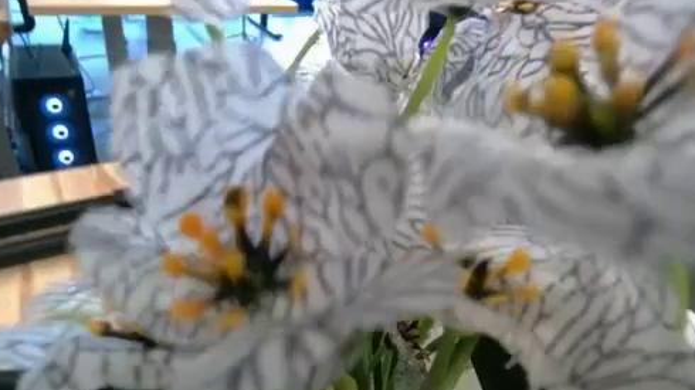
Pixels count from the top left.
Operator: between the spot at pixel (179, 186) and the spot at pixel (74, 175) which is further from camera
Robot: the spot at pixel (74, 175)
Operator: the spot at pixel (74, 212) further from lens than the spot at pixel (104, 146)
Return a boolean.
Robot: false
Operator: Tell me the distance from the camera to the spot at pixel (46, 64).
Robot: about 1.85 metres
Operator: distance between the spot at pixel (179, 186) and the spot at pixel (63, 24)?
Robot: about 2.79 metres
Operator: Please compute the straight-line distance between the spot at pixel (104, 146) and the spot at pixel (46, 64).
Robot: about 0.48 metres
Operator: How far is the spot at pixel (63, 24) from me, looking through this camera?
Robot: about 2.30 metres
